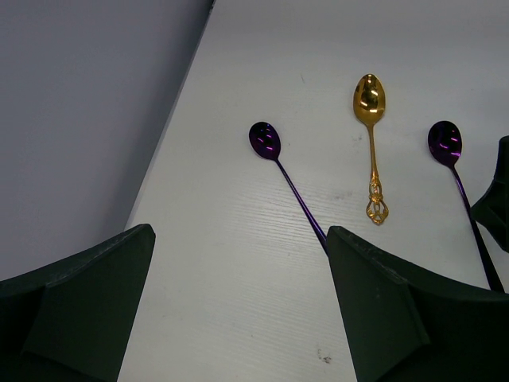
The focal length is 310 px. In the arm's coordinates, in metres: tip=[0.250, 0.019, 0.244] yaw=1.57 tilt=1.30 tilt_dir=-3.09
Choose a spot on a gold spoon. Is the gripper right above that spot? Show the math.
Gold spoon: at (370, 95)
Where the gripper would land: (283, 290)
Offset right in the image ≈ 0.126 m
Offset up in the image ≈ 0.241 m
Image right, in the arm's axes = (cos(yaw), sin(yaw)) = (cos(1.57), sin(1.57)) = (0.001, 1.000)
Image up, in the arm's axes = (-sin(yaw), cos(yaw)) = (-1.000, 0.001)
Move = offset right × image right + offset up × image up = 0.126 × (0.001, 1.000) + 0.241 × (-1.000, 0.001) = (-0.241, 0.126) m
Target = tip + move = (0.250, 0.019) + (-0.241, 0.126) = (0.009, 0.145) m
Length of the move = √((-0.241)² + 0.126²) = 0.272 m
Lined up (within 0.02 m)? 0.272 ≥ 0.02, so no
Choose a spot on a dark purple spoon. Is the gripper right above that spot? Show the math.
Dark purple spoon: at (264, 138)
Where the gripper would land: (283, 290)
Offset right in the image ≈ -0.016 m
Offset up in the image ≈ 0.193 m
Image right, in the arm's axes = (cos(yaw), sin(yaw)) = (cos(1.57), sin(1.57)) = (0.001, 1.000)
Image up, in the arm's axes = (-sin(yaw), cos(yaw)) = (-1.000, 0.001)
Move = offset right × image right + offset up × image up = -0.016 × (0.001, 1.000) + 0.193 × (-1.000, 0.001) = (-0.193, -0.016) m
Target = tip + move = (0.250, 0.019) + (-0.193, -0.016) = (0.057, 0.003) m
Length of the move = √((-0.193)² + (-0.016)²) = 0.194 m
Lined up (within 0.02 m)? 0.194 ≥ 0.02, so no
